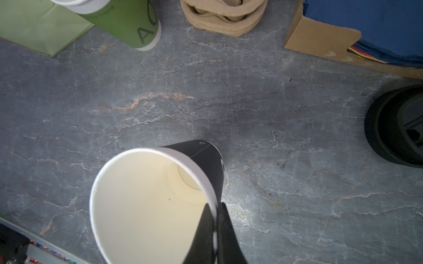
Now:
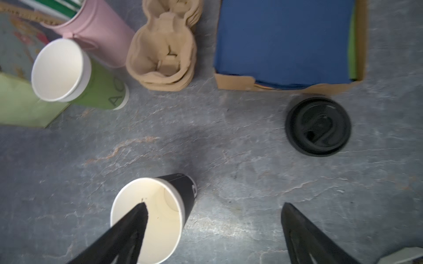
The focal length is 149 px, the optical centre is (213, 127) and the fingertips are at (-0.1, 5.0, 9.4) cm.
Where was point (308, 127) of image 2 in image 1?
[413, 124]
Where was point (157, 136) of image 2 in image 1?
[190, 94]
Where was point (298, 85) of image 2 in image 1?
[421, 59]
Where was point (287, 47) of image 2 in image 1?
out of view
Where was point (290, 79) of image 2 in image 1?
[413, 49]
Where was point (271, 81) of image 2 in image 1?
[379, 46]
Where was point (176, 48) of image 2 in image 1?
out of view
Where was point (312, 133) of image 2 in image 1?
[417, 133]
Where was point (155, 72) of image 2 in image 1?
out of view
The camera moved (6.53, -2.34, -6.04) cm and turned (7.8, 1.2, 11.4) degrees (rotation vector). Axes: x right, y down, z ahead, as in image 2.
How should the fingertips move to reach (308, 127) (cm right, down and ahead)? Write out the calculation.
In image 1: (413, 124)
Lens distortion: small
Without the rotation = (413, 124) rotated by (-7.8, -1.2, -11.4) degrees = (400, 106)
Parallax in x = 400 − 308 = 92 px
Pixels from centre = 400 − 213 = 187 px
Depth = (focal length × move right − pixels from centre × move ahead) / parallax = (149 × 6.53 − 187 × (-6.04)) / 92 = (972.97 − (-1129.48)) / 92 = 2102.45 / 92 = 22.9 cm
Right of the camera = (x − centre x) × depth / focal length = (308 − 213) × 22.9 / 149 = 14.6 cm
Down from the camera = (y − centre y) × depth / focal length = (127 − 127) × 22.9 / 149 = 0.0 cm
Offset = (right, down, depth) − fingertips = (14.6, 0.0, 22.9) − (-0.1, 5.0, 9.4) = (14.7, -5.0, 13.5) cm
If I closed now, would that point be between the fingertips? no
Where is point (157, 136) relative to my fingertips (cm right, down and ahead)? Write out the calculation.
In image 1: (190, 94)
Lens distortion: small
Without the rotation = (190, 94) rotated by (-7.8, -1.2, -11.4) degrees = (183, 120)
Parallax in x = 183 − 157 = 26 px
Pixels from centre = 183 − 213 = -30 px
Depth = (focal length × move right − pixels from centre × move ahead) / parallax = (149 × 6.53 − (-30) × (-6.04)) / 26 = (972.97 − 181.2) / 26 = 791.77 / 26 = 30.5 cm
Right of the camera ≈ -11.6 cm
Down from the camera ≈ 1.7 cm
Offset = (right, down, depth) − fingertips = (-11.6, 1.7, 30.5) − (-0.1, 5.0, 9.4) = (-11.5, -3.3, 21.1) cm
If I closed now, would that point be between the fingertips? no
